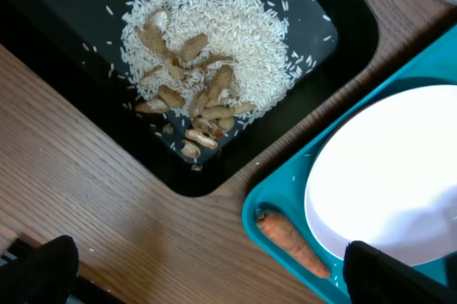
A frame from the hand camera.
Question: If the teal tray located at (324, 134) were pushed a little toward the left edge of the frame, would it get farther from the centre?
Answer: No

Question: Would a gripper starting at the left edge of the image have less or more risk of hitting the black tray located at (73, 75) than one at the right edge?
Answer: More

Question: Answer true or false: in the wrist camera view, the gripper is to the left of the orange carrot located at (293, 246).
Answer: True

